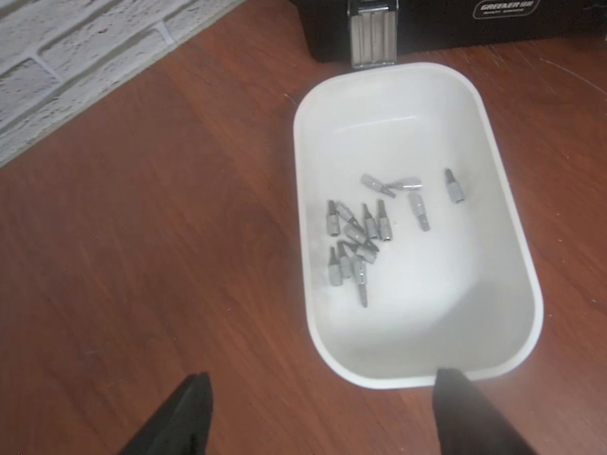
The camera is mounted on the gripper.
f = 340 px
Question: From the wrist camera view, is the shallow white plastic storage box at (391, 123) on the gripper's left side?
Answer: No

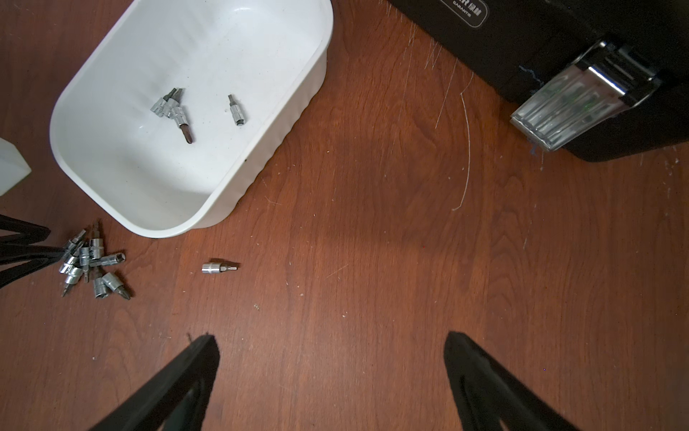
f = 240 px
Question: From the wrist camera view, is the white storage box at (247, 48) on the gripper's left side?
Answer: Yes

